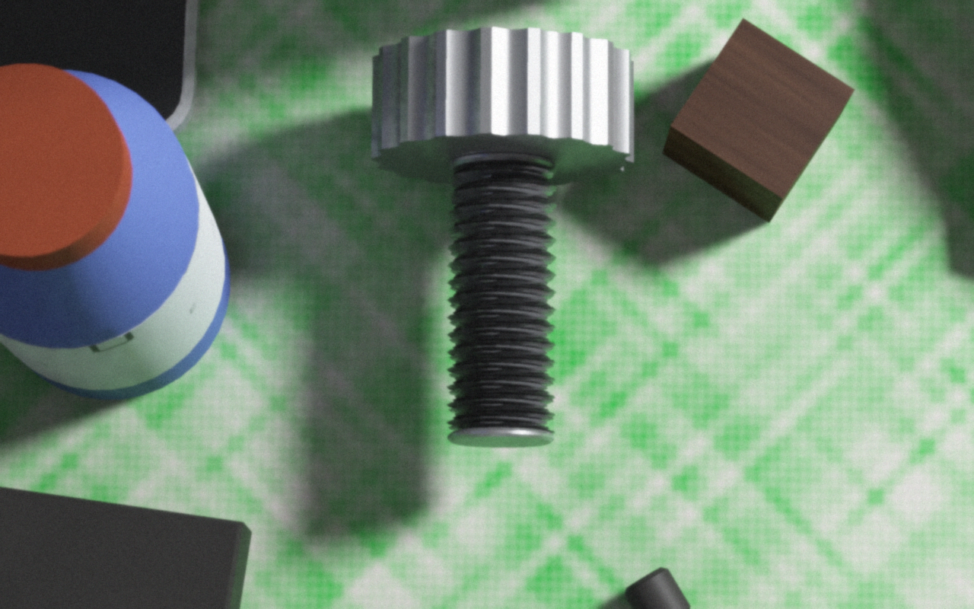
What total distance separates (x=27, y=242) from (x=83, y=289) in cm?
2.4

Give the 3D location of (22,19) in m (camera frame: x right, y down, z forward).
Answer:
(-0.088, -0.054, 0.562)

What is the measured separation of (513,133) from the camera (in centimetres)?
52.0

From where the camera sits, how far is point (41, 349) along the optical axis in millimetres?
495

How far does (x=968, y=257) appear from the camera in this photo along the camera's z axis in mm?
564

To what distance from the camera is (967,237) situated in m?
0.565

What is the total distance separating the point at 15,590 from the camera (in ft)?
1.739

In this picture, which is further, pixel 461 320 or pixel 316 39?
pixel 316 39

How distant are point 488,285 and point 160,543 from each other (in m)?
0.075

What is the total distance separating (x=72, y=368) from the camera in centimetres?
51.6

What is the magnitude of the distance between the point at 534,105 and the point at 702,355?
2.70 inches

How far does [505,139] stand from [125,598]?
0.106m

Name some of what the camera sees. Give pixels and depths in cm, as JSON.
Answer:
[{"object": "bolt", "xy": [503, 173], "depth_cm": 53.5}]

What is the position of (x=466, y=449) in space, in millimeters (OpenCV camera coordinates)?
(-4, 27, 558)

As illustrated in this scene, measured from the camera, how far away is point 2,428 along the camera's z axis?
1.831ft

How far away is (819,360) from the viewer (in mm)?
561

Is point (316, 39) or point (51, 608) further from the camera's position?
point (316, 39)
